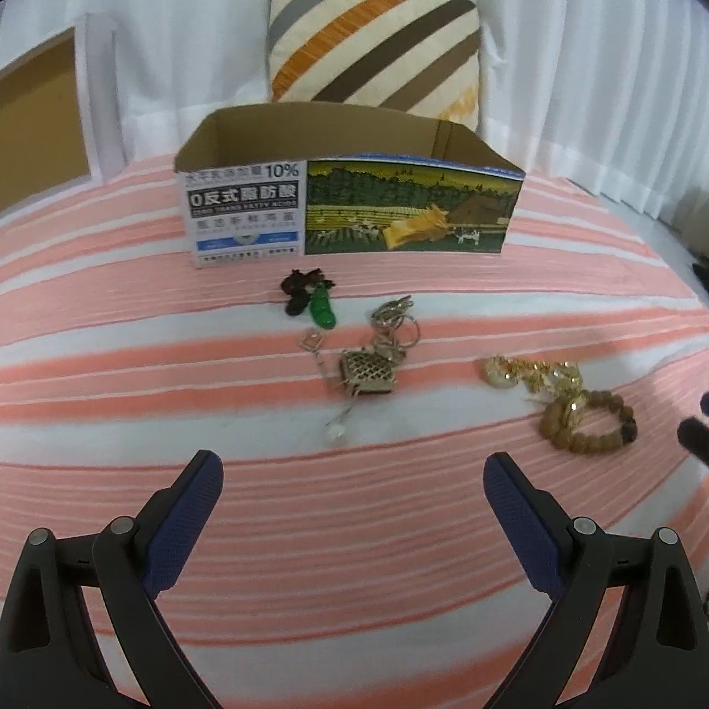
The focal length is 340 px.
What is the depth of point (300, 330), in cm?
20.2
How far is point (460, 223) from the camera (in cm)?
25.6
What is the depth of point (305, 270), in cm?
24.2
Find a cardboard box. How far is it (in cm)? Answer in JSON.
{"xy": [264, 185], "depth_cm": 19.9}
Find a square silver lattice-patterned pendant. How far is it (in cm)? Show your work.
Position in the image: (367, 372)
Endpoints: (341, 373), (393, 370)
Size in the image = sqrt((393 - 341)^2 + (373 - 370)^2) = 52 px
Physical size: about 2.7 cm
Depth = focal length * physical size / size in the image = 340 * 2.7 / 52 = 17.7 cm
